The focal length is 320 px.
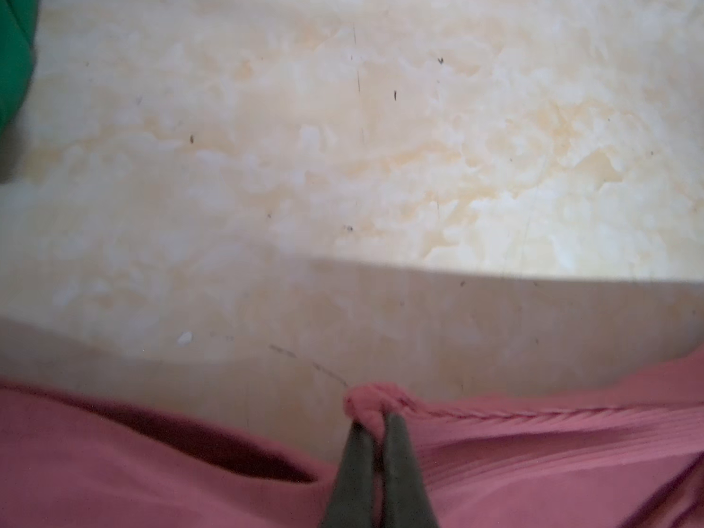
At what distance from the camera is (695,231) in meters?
0.229

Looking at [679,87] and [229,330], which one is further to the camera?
[679,87]

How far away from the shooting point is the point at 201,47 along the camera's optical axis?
198 millimetres

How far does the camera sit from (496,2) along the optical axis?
0.242 metres

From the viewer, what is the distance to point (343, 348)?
17.7 centimetres

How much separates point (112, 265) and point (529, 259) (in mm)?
240

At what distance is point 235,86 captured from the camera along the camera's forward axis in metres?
0.197

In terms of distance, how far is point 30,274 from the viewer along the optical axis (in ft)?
0.538

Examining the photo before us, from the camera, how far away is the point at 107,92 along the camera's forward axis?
18.5 centimetres

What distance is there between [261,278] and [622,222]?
25.6cm

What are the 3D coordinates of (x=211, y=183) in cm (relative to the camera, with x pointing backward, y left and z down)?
(-18.4, 7.8, -4.3)

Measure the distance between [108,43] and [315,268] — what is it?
169 mm

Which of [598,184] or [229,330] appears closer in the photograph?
[229,330]

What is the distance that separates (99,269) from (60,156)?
2.39 inches

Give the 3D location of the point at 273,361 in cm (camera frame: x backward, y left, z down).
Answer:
(-17.1, 4.0, 4.7)

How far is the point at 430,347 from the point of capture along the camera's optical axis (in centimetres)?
18.4

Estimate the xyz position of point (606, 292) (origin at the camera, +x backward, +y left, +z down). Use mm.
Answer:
(-207, -176, 19)

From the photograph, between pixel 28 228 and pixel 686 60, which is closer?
pixel 28 228

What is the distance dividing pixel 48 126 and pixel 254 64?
111 millimetres

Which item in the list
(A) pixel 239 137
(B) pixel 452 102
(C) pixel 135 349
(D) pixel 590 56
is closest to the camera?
(C) pixel 135 349

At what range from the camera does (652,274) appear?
216 millimetres

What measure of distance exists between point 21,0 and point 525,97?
31.1cm

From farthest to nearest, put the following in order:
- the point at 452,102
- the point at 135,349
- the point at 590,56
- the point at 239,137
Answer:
the point at 590,56 > the point at 452,102 > the point at 239,137 > the point at 135,349
